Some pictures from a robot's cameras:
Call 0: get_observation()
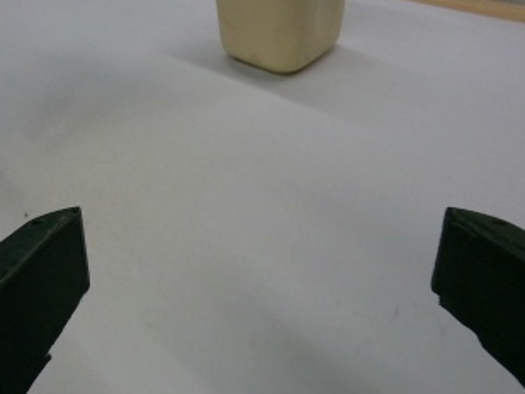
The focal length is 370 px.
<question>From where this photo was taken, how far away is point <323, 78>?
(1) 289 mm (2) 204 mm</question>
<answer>(1) 289 mm</answer>
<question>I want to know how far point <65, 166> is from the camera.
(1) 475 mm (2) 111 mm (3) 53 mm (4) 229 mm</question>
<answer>(4) 229 mm</answer>
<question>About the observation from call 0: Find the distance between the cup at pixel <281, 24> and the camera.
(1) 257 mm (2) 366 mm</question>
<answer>(1) 257 mm</answer>
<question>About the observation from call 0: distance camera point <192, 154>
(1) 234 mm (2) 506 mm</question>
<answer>(1) 234 mm</answer>
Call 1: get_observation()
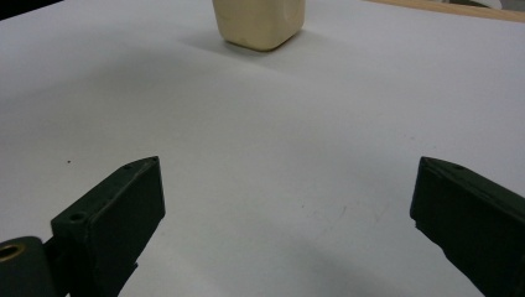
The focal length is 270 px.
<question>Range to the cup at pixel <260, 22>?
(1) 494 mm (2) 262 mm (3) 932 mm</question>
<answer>(2) 262 mm</answer>
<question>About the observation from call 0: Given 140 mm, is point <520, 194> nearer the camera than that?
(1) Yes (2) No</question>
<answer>(2) No</answer>
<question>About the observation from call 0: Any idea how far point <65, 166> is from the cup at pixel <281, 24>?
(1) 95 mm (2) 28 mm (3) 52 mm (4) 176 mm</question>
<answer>(4) 176 mm</answer>
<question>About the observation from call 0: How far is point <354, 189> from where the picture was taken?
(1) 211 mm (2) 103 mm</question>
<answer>(1) 211 mm</answer>
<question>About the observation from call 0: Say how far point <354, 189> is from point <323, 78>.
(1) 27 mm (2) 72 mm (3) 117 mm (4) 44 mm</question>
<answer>(3) 117 mm</answer>
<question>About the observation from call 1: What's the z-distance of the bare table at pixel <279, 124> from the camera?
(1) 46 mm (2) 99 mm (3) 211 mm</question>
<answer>(3) 211 mm</answer>
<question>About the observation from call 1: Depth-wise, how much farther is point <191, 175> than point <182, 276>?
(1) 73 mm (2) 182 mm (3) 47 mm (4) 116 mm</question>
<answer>(3) 47 mm</answer>
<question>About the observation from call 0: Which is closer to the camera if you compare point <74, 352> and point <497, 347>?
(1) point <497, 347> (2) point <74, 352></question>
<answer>(1) point <497, 347></answer>
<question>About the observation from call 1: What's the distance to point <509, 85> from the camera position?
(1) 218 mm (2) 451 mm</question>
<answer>(1) 218 mm</answer>
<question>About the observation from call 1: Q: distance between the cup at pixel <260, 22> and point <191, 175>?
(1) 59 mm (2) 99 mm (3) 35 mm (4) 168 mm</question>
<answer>(4) 168 mm</answer>
